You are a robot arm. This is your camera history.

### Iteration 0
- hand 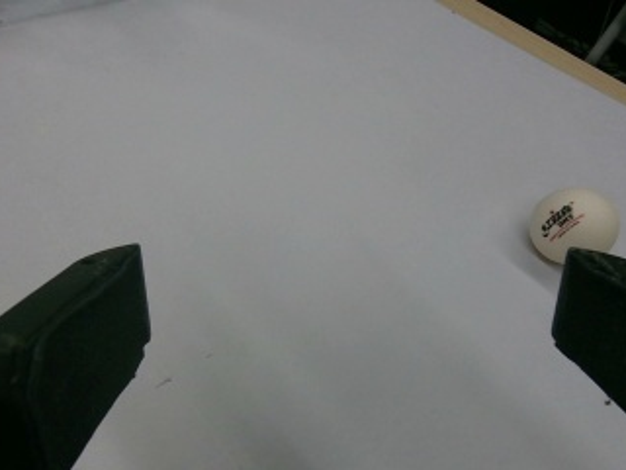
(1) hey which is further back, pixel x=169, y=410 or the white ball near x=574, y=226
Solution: white ball near x=574, y=226
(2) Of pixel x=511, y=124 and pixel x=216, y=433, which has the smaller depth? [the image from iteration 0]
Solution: pixel x=216, y=433
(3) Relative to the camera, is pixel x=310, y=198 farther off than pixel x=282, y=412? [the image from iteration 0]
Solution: Yes.

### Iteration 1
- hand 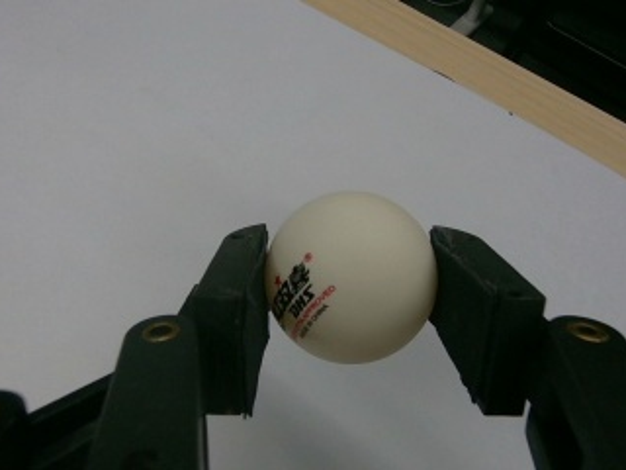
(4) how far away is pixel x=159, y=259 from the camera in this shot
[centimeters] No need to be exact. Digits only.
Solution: 18
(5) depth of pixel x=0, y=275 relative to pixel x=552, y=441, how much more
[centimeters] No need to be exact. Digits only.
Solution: 11
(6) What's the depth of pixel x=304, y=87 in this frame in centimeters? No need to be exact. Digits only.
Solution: 25
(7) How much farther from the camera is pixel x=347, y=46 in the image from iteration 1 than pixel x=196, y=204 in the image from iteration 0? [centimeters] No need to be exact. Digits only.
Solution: 6
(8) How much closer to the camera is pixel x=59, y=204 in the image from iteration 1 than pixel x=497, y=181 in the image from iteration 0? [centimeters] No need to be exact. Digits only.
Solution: 7
